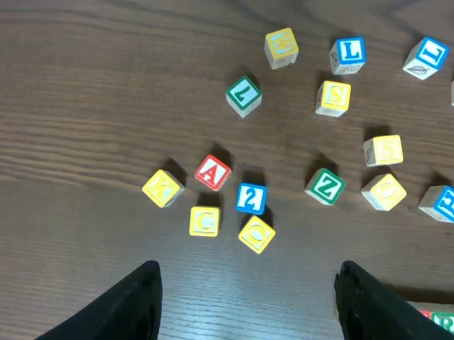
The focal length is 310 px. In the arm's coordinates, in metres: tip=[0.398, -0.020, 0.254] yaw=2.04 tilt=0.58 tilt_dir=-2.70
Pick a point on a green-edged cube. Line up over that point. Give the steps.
Green-edged cube: pixel (324, 188)
Spot straight below the gripper: (240, 226)
Gap right in the picture ≈ 0.089 m
Gap up in the picture ≈ 0.043 m
Picture right, in the arm's axes = (cos(yaw), sin(yaw)) = (cos(2.04), sin(2.04)) = (-0.452, 0.892)
Picture up, in the arm's axes = (-sin(yaw), cos(yaw)) = (-0.892, -0.452)
Move = gap right × picture right + gap up × picture up = 0.089 × (-0.452, 0.892) + 0.043 × (-0.892, -0.452) = (-0.079, 0.060) m
Target = tip + move = (0.398, -0.020) + (-0.079, 0.060) = (0.319, 0.040) m
Length of the move = √((-0.079)² + 0.060²) = 0.099 m
Lined up before moving (within 0.02 m)? 0.099 ≥ 0.02, so no
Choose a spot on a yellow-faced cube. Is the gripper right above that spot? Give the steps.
Yellow-faced cube: pixel (257, 232)
Spot straight below the gripper: (240, 226)
Gap right in the picture ≈ 0.018 m
Gap up in the picture ≈ -0.005 m
Picture right, in the arm's axes = (cos(yaw), sin(yaw)) = (cos(2.04), sin(2.04)) = (-0.452, 0.892)
Picture up, in the arm's axes = (-sin(yaw), cos(yaw)) = (-0.892, -0.452)
Move = gap right × picture right + gap up × picture up = 0.018 × (-0.452, 0.892) + (-0.005) × (-0.892, -0.452) = (-0.004, 0.018) m
Target = tip + move = (0.398, -0.020) + (-0.004, 0.018) = (0.394, -0.002) m
Length of the move = √((-0.004)² + 0.018²) = 0.018 m
Lined up (within 0.02 m)? 0.018 < 0.02, so yes
